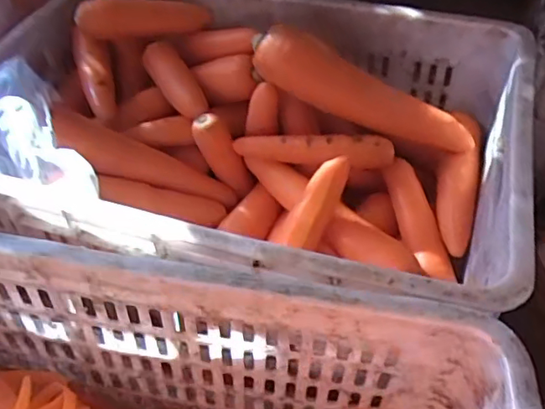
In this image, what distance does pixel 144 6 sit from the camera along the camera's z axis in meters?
0.639

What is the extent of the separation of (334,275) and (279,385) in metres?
0.110

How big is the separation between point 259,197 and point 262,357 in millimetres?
244

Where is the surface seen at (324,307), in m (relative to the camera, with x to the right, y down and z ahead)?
(0.032, 0.062, 0.339)

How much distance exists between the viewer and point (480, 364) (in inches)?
13.33

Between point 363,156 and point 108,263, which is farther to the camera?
point 363,156

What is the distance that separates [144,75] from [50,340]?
34.9 centimetres

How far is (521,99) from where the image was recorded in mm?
492

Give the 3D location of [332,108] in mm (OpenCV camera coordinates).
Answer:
(65, -103, 602)

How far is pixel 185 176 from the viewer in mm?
598

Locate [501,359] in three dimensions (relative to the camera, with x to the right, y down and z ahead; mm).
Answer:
(130, 88, 317)

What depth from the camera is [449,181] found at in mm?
598

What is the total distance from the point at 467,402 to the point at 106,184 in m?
0.379

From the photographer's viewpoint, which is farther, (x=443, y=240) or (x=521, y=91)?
(x=443, y=240)

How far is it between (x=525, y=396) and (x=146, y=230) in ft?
0.885

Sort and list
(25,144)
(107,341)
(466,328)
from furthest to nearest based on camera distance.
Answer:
(25,144) → (107,341) → (466,328)

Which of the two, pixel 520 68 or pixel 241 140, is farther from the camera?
pixel 241 140

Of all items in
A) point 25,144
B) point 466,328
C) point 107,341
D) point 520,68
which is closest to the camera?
point 466,328

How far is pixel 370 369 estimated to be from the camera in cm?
38.3

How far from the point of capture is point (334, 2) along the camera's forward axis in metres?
0.628

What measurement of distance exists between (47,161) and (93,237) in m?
0.077

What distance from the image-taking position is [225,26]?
0.662 meters

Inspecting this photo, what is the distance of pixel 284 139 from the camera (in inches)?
23.44
